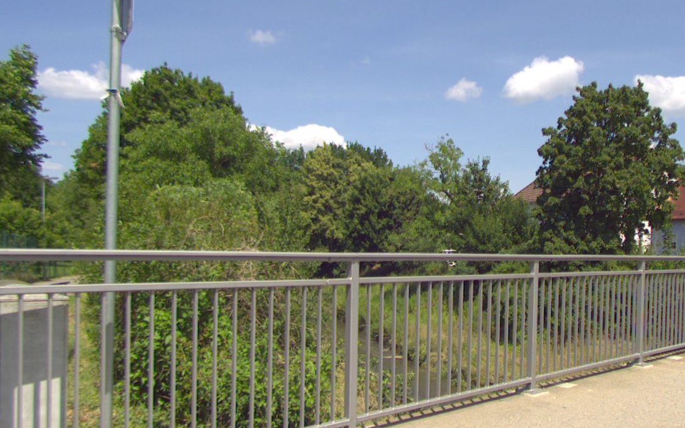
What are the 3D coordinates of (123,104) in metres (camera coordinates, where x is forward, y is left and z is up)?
(3.73, 1.25, 0.60)

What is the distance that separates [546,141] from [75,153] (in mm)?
44796

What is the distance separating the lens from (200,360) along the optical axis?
6.51m

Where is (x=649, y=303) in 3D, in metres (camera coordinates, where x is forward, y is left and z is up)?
(7.14, -3.78, -1.05)

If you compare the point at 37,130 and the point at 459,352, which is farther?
the point at 459,352

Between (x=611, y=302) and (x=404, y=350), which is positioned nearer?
(x=611, y=302)

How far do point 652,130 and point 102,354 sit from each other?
32312 mm

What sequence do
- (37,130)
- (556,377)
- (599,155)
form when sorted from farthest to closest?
(599,155) > (556,377) > (37,130)

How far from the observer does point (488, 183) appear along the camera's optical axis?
48.9 metres

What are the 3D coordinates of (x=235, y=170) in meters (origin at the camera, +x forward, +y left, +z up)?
(36.17, 6.04, 2.35)

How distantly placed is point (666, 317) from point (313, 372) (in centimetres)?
1857

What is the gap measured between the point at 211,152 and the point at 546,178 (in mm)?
19277

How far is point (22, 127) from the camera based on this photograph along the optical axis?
17.5 m

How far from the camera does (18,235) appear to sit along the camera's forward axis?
103 ft

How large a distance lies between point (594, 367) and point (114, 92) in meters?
26.8

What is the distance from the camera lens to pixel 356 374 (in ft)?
77.1

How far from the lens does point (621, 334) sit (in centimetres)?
671

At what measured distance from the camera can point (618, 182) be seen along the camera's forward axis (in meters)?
30.6

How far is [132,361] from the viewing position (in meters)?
6.52

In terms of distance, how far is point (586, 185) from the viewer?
3203 centimetres

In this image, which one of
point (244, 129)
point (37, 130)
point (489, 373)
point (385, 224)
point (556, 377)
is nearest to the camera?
point (37, 130)

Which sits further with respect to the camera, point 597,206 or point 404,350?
point 404,350

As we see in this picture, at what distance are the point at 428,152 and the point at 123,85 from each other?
160ft
